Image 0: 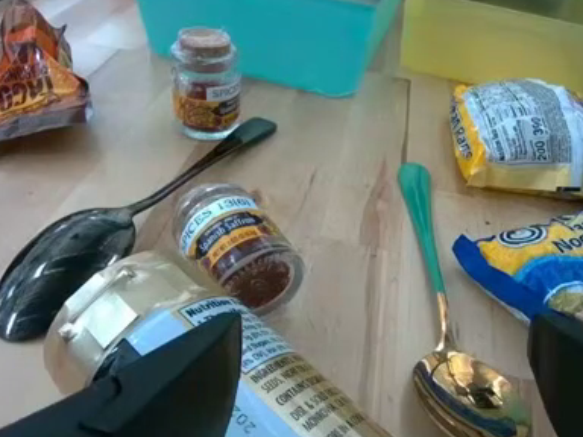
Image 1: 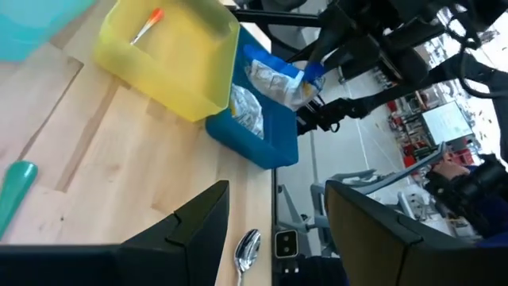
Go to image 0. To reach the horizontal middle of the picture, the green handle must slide left.
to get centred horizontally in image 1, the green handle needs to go right.
